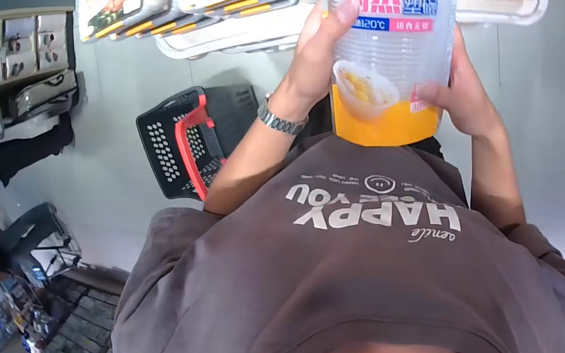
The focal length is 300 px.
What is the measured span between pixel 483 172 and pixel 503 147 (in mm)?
54

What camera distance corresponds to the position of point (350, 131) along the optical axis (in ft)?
0.917

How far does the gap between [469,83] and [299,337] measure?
10.48 inches

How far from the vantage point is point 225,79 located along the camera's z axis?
64.15 inches

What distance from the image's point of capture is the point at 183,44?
70.3 centimetres

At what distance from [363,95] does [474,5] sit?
0.533m

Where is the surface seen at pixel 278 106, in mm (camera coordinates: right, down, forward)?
(-5, -74, 307)

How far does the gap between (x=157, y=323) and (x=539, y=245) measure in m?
0.397

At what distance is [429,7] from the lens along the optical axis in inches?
6.95

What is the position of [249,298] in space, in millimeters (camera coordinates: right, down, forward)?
(-25, 81, 186)

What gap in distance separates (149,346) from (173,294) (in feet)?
0.157

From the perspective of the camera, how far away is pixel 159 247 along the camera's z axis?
322 mm

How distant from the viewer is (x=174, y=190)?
137.9 centimetres

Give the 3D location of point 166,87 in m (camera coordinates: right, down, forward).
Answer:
(-0.863, -0.605, 1.945)

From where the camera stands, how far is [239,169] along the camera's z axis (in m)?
0.377

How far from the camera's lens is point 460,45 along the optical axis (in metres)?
0.233

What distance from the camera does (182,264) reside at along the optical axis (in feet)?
0.767
